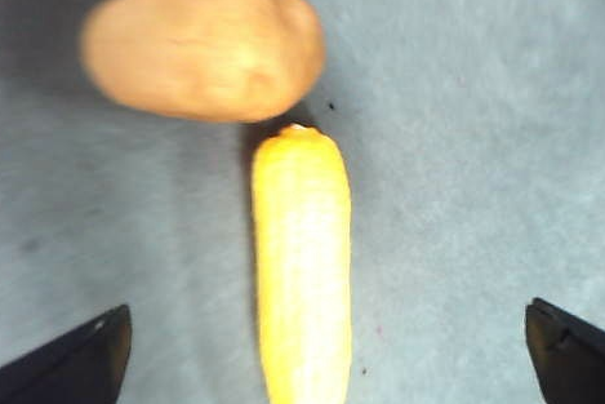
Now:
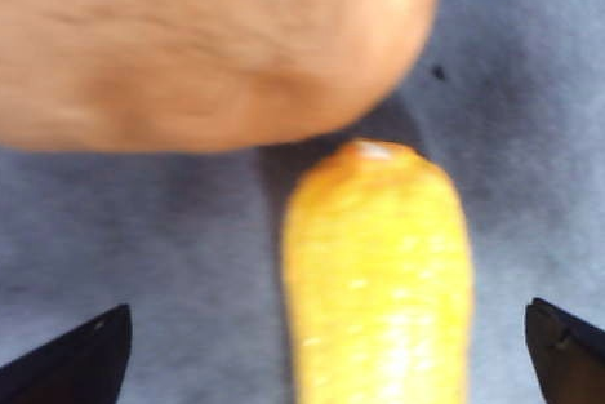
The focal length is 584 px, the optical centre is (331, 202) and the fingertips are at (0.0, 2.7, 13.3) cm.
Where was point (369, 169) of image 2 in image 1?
[296, 134]
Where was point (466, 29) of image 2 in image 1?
[344, 84]
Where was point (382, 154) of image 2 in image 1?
[302, 128]
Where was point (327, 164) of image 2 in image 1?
[274, 135]
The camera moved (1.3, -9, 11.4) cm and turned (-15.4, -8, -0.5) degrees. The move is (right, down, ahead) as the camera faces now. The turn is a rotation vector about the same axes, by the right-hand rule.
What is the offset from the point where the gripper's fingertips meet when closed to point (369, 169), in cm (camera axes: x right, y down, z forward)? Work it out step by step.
Same point in image 1: (296, 134)
Lens distortion: small
With the camera's turn undone = (296, 134) rotated by (15.4, 8, 0.5) degrees = (380, -35)
Parallax in y = -35 − 169 = -204 px
Pixels from centre = -35 − 202 = -237 px
Depth = (focal length × move down − pixels from centre × move ahead) ÷ parallax = (584 × (-9) − (-237) × 11.4) ÷ (-204) = (-5256 − (-2701.8)) ÷ (-204) = -2554.2 ÷ (-204) = 12.5 cm
Right of the camera = (x − centre x) × depth ÷ focal length = (369 − 331) × 12.5 ÷ 584 = 0.8 cm
Down from the camera = (y − centre y) × depth ÷ focal length = (169 − 202) × 12.5 ÷ 584 = -0.7 cm
Offset = (right, down, depth) − fingertips = (0.8, -0.7, 12.5) − (0.0, 2.7, 13.3) = (0.8, -3.4, -0.8) cm
Would the fingertips close on that exact spot? no
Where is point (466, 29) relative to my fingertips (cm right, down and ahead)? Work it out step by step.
Same point in image 1: (344, 84)
Lens distortion: small
With the camera's turn undone = (344, 84) rotated by (15.4, 8, 0.5) degrees = (434, -96)
Parallax in y = -96 − 29 = -125 px
Pixels from centre = -96 − 202 = -298 px
Depth = (focal length × move down − pixels from centre × move ahead) ÷ parallax = (584 × (-9) − (-298) × 11.4) ÷ (-125) = (-5256 − (-3397.2)) ÷ (-125) = -1858.8 ÷ (-125) = 14.9 cm
Right of the camera = (x − centre x) × depth ÷ focal length = (466 − 331) × 14.9 ÷ 584 = 3.4 cm
Down from the camera = (y − centre y) × depth ÷ focal length = (29 − 202) × 14.9 ÷ 584 = -4.4 cm
Offset = (right, down, depth) − fingertips = (3.4, -4.4, 14.9) − (0.0, 2.7, 13.3) = (3.4, -7.1, 1.6) cm
Would the fingertips close on that exact spot? no
